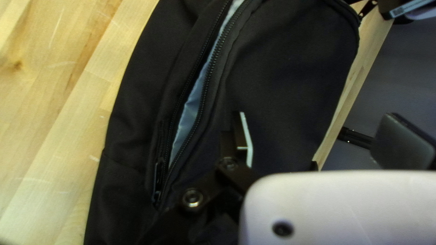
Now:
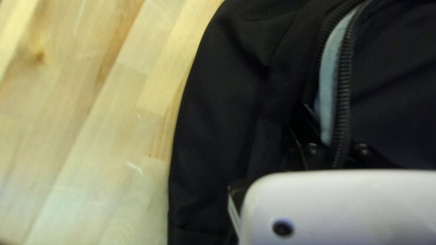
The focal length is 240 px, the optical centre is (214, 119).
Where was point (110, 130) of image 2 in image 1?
[76, 128]
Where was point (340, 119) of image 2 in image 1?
moved
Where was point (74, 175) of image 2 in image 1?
[43, 167]
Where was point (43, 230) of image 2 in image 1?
[12, 217]
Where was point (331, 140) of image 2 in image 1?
moved
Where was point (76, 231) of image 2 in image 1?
[42, 218]
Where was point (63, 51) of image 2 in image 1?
[39, 61]
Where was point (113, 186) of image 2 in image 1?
[78, 176]
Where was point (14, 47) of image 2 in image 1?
out of view
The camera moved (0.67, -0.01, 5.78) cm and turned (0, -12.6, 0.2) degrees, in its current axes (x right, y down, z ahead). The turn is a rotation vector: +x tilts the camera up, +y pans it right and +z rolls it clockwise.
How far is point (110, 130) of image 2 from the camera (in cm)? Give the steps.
Match in image 1: (76, 128)
Lens distortion: small
Corrected for the turn = (76, 128) rotated by (0, 12.6, -0.2) degrees = (139, 128)
Disparity in x = 139 − 110 = 29 px
Pixels from centre = 139 − 214 = -75 px
Depth = (focal length × move right − pixels from centre × move ahead) ÷ disparity = (240 × 0.67 − (-75) × 5.78) ÷ 29 = (160.8 − (-433.5)) ÷ 29 = 594.3 ÷ 29 = 20.5 cm
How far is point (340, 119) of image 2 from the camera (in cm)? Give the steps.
Match in image 1: it moved, so can't triangulate
Estimated depth ≈ 12.6 cm
